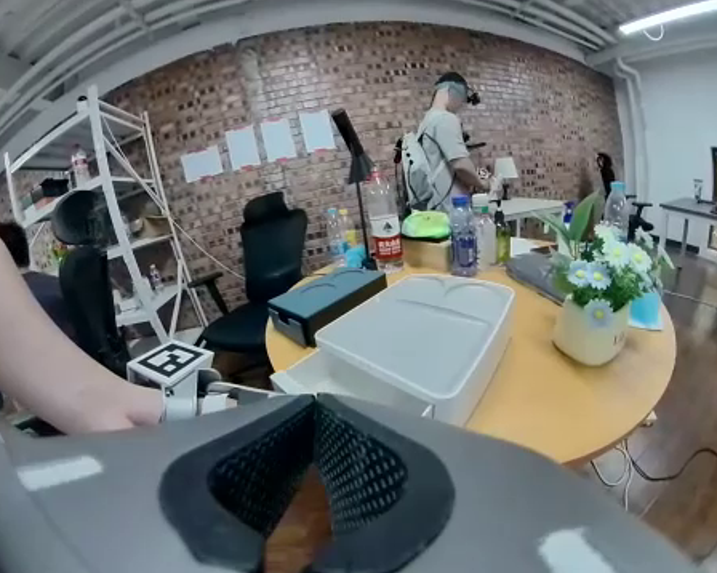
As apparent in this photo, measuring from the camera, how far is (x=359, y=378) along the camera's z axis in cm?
27.7

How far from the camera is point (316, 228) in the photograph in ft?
5.705

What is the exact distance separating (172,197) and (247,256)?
0.789 meters

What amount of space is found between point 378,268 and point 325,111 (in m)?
1.397

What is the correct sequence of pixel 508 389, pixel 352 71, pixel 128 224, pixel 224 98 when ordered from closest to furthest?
1. pixel 508 389
2. pixel 128 224
3. pixel 224 98
4. pixel 352 71

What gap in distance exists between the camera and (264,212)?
1.345 meters

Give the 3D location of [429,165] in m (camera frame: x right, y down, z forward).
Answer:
(0.402, -0.648, 1.229)

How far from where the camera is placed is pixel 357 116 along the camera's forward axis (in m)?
1.526

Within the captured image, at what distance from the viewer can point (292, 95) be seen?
4.465 ft

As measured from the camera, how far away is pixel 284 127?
1.429 m

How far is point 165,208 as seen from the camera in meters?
1.341

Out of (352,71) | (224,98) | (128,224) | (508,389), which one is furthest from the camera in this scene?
(352,71)

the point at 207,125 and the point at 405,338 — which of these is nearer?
the point at 405,338

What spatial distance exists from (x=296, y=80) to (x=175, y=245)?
149.8 cm

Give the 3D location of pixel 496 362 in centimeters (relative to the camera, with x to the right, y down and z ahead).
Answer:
(19.1, 10.3, 31.1)

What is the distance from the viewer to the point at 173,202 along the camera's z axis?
1.389 metres

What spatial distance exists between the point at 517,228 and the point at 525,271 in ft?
6.055

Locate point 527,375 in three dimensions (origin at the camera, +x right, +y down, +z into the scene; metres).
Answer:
(0.231, 0.119, 0.294)

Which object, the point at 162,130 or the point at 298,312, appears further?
the point at 162,130

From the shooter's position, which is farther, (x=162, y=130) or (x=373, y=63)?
(x=373, y=63)

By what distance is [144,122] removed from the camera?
1081 mm

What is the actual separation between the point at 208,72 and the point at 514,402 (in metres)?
2.224

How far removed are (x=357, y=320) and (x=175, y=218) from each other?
5.948ft
